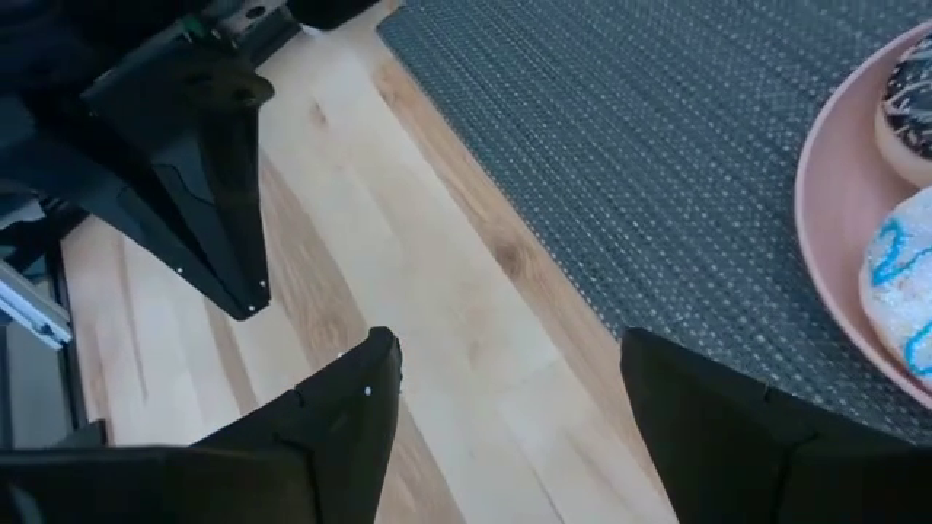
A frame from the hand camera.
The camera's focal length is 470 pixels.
The vertical direction in the image that takes the gripper away from the small donut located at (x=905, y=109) is down.
To line the pink plate located at (x=849, y=188) up with the gripper, the robot's other arm would have to move it in this image to the left.
To sit at the horizontal centre of the frame, the small donut should move left.
Toward the pink plate located at (x=849, y=188), the small donut must move in the image in this vertical direction: down.
